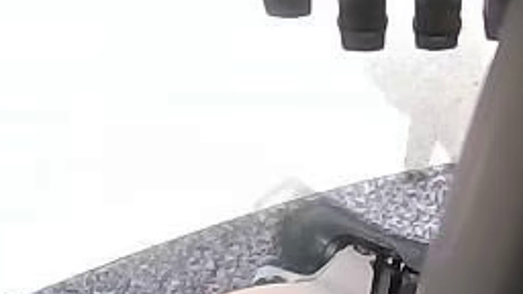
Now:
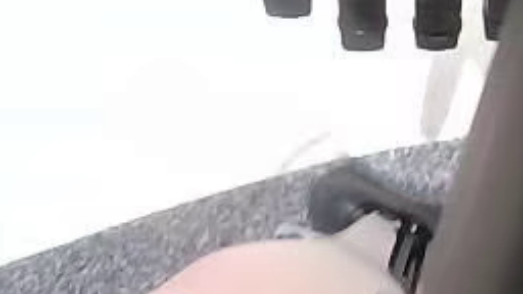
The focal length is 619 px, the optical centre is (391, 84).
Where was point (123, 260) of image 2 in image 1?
out of view
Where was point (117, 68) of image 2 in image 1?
[84, 110]
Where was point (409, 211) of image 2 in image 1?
[385, 243]
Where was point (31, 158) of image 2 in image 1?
out of view
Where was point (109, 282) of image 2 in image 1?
out of view
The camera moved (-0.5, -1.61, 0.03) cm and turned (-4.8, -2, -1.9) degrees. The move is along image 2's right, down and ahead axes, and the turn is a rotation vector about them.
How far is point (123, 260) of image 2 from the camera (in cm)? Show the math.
In image 1: out of view, so can't triangulate
Estimated depth ≈ 50.0 cm
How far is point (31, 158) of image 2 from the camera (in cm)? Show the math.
In image 1: out of view, so can't triangulate
Estimated depth ≈ 51.2 cm
